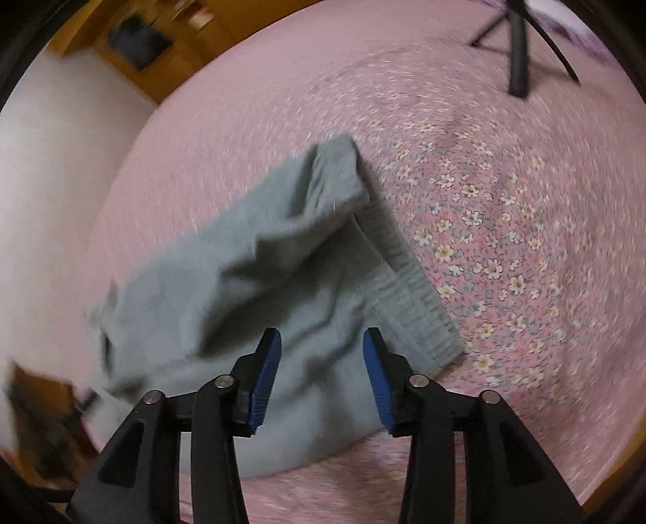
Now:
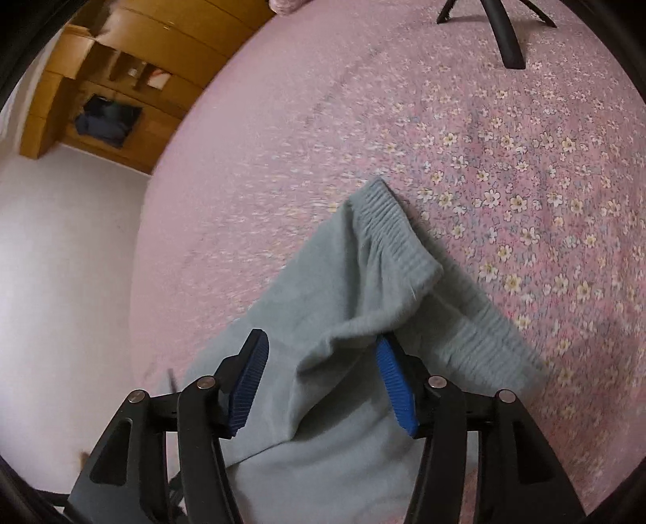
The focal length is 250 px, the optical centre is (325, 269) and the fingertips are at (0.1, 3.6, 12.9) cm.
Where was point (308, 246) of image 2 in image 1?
[270, 178]
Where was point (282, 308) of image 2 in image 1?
[229, 228]
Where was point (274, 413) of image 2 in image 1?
[189, 325]
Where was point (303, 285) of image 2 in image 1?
[252, 208]
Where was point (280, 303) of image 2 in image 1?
[228, 222]
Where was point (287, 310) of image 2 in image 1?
[232, 230]
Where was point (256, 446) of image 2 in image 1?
[166, 359]
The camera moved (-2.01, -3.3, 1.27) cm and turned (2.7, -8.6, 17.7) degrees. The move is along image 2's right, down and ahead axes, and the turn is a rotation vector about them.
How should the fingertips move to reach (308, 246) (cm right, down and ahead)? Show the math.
In image 1: (270, 178)
Lens distortion: too large to triangulate
Depth by eye ≈ 17.4 cm
Right of the camera = (x - centre x) × depth / focal length = (308 - 325) × 17.4 / 250 = -1.2 cm
Down from the camera = (y - centre y) × depth / focal length = (246 - 269) × 17.4 / 250 = -1.6 cm
From the fingertips = (right, down, depth) - fingertips = (-1.2, -1.6, 17.4) - (0.1, 3.6, 12.9) = (-1.3, -5.2, 4.5) cm
Between the fingers? no
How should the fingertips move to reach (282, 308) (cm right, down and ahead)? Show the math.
In image 1: (229, 228)
Lens distortion: small
Corrected for the turn = (229, 228) rotated by (-2.7, 8.6, -17.7) degrees = (264, 265)
Parallax in y = 265 - 308 = -43 px
Pixels from centre = 265 - 269 = -4 px
Depth = (focal length × move down - pixels from centre × move ahead) / parallax = (250 × (-3.3) - (-4) × 1.27) / (-43) = (-825 - (-5.08)) / (-43) = -819.92 / (-43) = 19.1 cm
Right of the camera = (x - centre x) × depth / focal length = (282 - 325) × 19.1 / 250 = -3.3 cm
Down from the camera = (y - centre y) × depth / focal length = (308 - 269) × 19.1 / 250 = 3.0 cm
From the fingertips = (right, down, depth) - fingertips = (-3.3, 3.0, 19.1) - (0.1, 3.6, 12.9) = (-3.4, -0.6, 6.2) cm
Between the fingers? no
